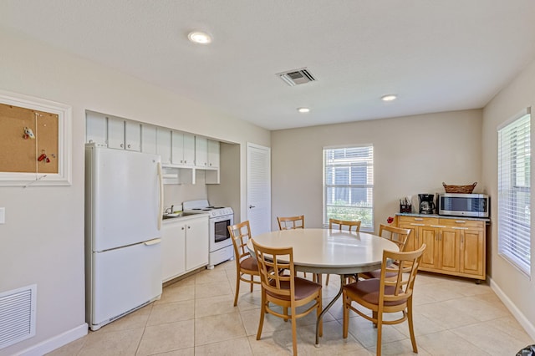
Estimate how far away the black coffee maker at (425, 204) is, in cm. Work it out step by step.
Edge pixels: (426, 193), (426, 213)
Real size ~ 31.2 cm
Apparent size = 213 - 193 = 20 px
Focal length ~ 260 px
Distance = focal length * real size / apparent size = 260 * 31.2 / 20 = 405.6 cm
